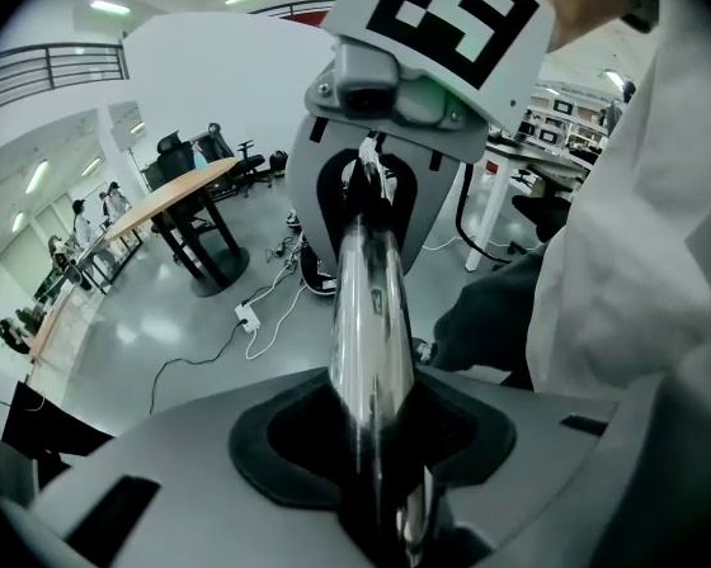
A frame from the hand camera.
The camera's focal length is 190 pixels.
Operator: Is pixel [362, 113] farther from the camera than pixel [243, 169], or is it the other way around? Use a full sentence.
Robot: Between pixel [362, 113] and pixel [243, 169], the more distant from the lens is pixel [243, 169].
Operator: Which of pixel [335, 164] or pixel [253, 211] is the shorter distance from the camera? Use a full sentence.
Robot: The nearer to the camera, of pixel [335, 164] and pixel [253, 211], is pixel [335, 164].
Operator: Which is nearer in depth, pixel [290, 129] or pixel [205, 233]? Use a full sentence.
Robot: Looking at pixel [290, 129] and pixel [205, 233], the camera sits closer to pixel [205, 233].
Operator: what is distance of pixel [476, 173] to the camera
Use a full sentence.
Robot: Relative to the camera, pixel [476, 173] sits at a depth of 2.59 m.
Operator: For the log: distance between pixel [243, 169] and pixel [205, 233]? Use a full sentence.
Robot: Pixel [205, 233] lies at a distance from pixel [243, 169] of about 1.24 m.
